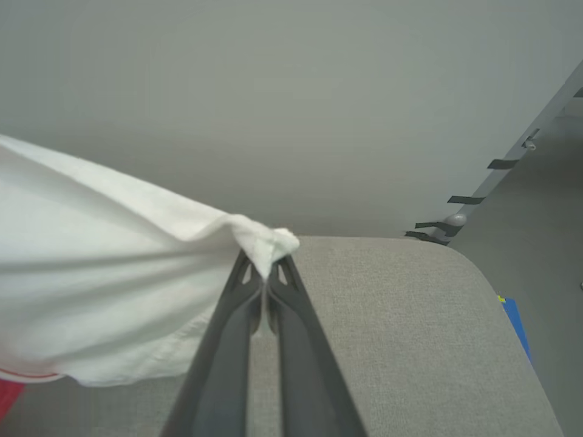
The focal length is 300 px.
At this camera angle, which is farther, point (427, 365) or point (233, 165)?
point (233, 165)

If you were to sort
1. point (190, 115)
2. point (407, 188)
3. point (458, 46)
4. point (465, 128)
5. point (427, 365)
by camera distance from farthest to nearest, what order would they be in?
point (407, 188), point (465, 128), point (190, 115), point (458, 46), point (427, 365)

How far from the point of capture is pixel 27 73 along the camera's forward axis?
352 millimetres

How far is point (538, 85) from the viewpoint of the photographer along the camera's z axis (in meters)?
0.441

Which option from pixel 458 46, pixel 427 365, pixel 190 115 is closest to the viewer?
pixel 427 365

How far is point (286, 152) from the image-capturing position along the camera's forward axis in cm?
51.2

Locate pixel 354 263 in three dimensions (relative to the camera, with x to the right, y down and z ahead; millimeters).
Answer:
(80, 59, 400)

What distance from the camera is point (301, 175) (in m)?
0.557

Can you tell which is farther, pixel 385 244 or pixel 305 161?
pixel 305 161

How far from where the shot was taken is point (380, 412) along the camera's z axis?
0.960 feet

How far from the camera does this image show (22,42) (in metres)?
0.324

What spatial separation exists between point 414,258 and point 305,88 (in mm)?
277

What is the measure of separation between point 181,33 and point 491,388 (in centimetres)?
53.0

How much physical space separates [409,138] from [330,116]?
14.1cm

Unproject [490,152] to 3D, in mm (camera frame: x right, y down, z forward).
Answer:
(329, -111, 530)

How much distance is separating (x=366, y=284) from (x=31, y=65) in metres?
0.525

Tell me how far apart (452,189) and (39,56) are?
2.297 ft

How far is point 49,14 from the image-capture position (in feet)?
1.016

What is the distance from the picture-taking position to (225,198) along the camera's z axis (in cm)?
58.9

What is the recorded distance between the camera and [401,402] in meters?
0.302

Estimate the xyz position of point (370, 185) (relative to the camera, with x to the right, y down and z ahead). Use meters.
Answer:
(0.148, -0.063, 0.593)

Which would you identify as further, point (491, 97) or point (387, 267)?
point (491, 97)

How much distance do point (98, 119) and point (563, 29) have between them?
64.2 centimetres
